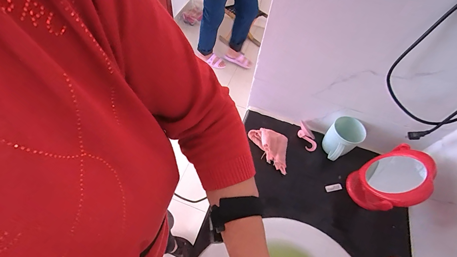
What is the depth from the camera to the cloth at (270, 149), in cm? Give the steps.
Edges: (251, 129), (285, 175)
Physical size across the line of sight ≈ 16.0 cm
Size in the image = √((285 − 251)² + (175 − 129)²) = 57 px
Focal length ≈ 240 px
Depth = focal length × physical size / size in the image = 240 × 16.0 / 57 = 67.4 cm
